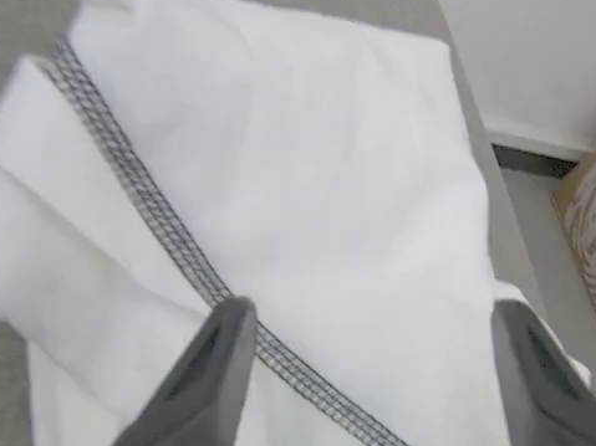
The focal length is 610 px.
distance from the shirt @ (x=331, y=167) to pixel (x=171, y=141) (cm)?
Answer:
They're about 4.7 cm apart.
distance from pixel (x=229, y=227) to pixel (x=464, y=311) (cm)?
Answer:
They're about 7.6 cm apart.
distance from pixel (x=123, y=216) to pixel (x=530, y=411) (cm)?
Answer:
They're about 9.8 cm apart.
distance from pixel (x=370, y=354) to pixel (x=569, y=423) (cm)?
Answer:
They're about 9.8 cm apart.
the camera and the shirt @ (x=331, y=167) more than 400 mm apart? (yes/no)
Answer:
no
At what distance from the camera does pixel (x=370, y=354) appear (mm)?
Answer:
Estimated at 172 mm.
